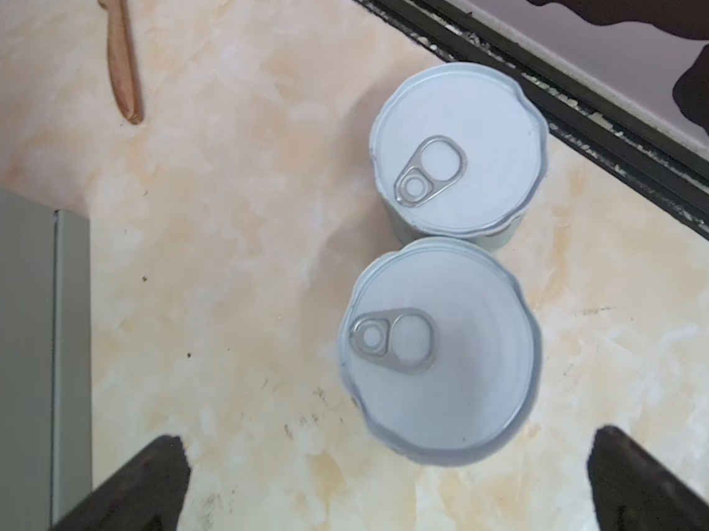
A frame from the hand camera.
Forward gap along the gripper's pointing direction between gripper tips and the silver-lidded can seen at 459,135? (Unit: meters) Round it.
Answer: Looks like 0.11 meters.
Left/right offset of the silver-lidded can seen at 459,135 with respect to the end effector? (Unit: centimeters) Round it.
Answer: 3 centimeters to the right or so.
